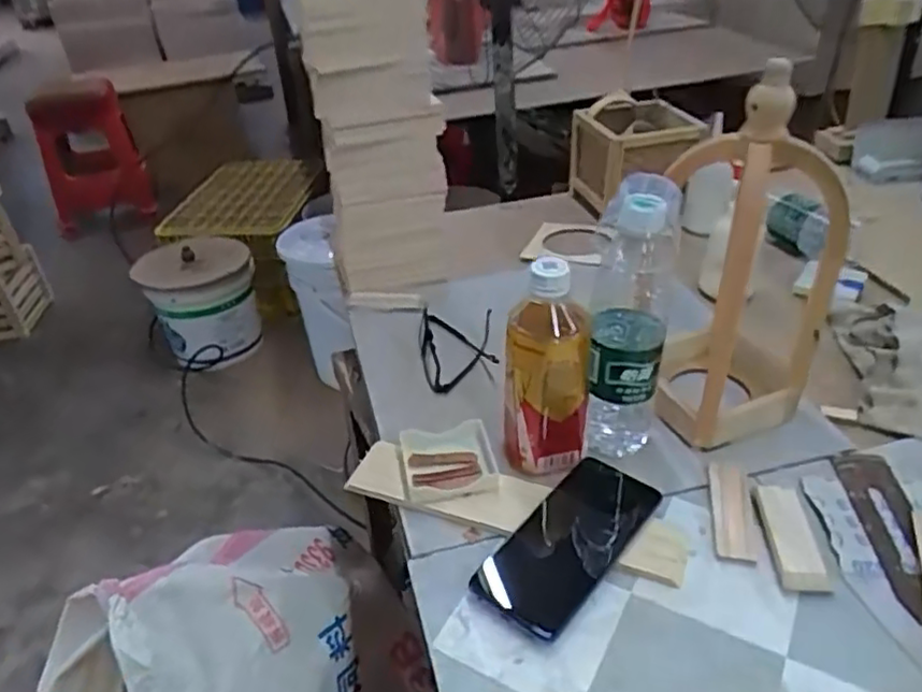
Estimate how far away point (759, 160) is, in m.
0.544
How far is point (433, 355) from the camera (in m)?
0.750
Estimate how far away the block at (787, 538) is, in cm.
53.7
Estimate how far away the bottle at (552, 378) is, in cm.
58.3
